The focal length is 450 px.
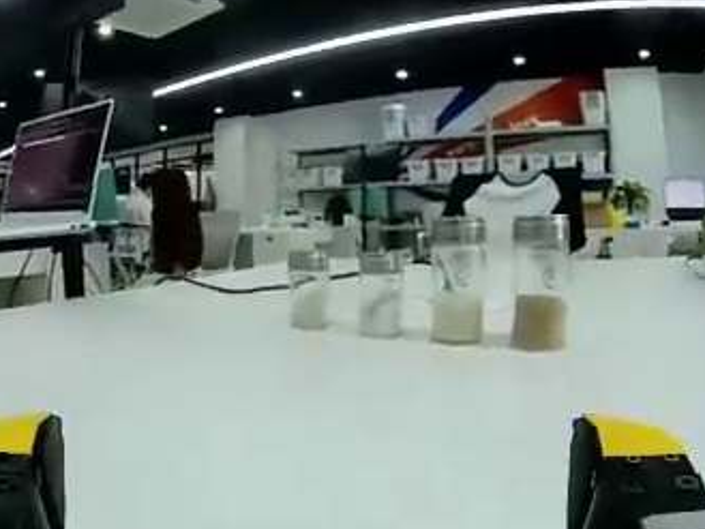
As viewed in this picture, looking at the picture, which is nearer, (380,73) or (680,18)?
(680,18)

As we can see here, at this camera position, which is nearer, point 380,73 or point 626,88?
point 626,88

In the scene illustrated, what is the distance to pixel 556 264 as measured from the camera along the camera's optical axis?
1.219ft

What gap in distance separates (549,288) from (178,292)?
23.51 inches

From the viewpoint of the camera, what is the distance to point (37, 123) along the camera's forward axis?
2.604 ft

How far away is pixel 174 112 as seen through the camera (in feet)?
17.816

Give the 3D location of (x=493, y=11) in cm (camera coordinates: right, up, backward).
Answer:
(127.8, 215.5, -335.7)

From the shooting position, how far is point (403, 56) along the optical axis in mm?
5176

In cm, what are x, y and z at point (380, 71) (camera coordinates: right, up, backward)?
(38.8, 247.0, -545.5)

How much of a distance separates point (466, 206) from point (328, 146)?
4.668 metres

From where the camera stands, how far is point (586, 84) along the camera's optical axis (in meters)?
4.530

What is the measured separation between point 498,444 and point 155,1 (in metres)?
3.521

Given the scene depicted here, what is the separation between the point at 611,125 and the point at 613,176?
606mm

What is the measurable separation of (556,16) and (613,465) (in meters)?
5.072

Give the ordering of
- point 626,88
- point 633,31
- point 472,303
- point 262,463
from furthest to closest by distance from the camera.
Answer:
1. point 626,88
2. point 633,31
3. point 472,303
4. point 262,463

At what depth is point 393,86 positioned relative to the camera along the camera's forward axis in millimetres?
5543

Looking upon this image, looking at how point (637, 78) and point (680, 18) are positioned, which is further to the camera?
point (637, 78)

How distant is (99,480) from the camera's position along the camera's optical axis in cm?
17.8

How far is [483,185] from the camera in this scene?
133.5 cm

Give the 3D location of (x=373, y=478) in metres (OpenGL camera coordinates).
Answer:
(0.012, -0.105, -0.203)

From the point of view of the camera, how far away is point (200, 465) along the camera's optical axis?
0.208 m

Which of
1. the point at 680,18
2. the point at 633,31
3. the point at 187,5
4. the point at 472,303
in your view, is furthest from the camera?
the point at 633,31

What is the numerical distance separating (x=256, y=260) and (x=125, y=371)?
133.91 inches
